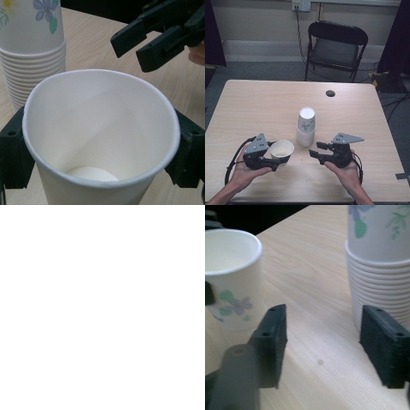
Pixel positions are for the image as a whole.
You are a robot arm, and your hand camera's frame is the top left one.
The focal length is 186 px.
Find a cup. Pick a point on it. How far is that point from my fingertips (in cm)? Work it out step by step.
Where the fingertips would meet: pixel (92, 115), depth: about 11.4 cm
Cup: pixel (101, 124), depth: about 10.9 cm
Ahead = object depth - fingertip depth = 10.9 - 11.4 = -0.5 cm
Right of the fingertips: about 0.5 cm
Down from the fingertips: about 0.5 cm
Distance = sqrt(ahead^2 + right^2 + down^2) = sqrt((-0.5)^2 + 0.5^2 + 0.5^2) = 0.9 cm
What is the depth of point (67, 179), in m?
0.054
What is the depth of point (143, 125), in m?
0.090
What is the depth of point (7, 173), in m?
0.074
